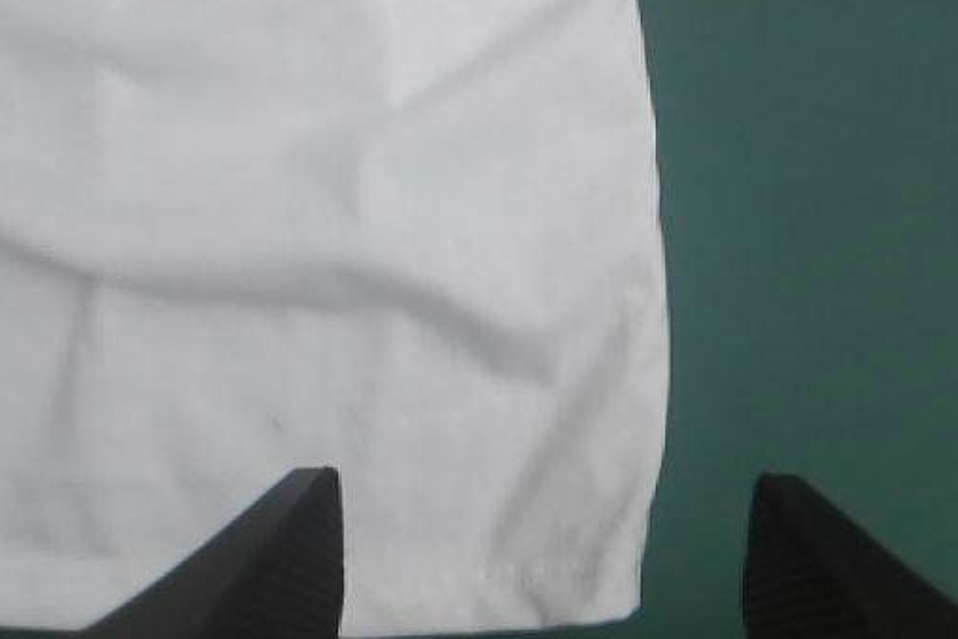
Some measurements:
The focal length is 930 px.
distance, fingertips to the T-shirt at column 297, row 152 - 21 cm
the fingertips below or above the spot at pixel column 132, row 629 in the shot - above
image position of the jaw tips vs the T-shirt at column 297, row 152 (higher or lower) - lower
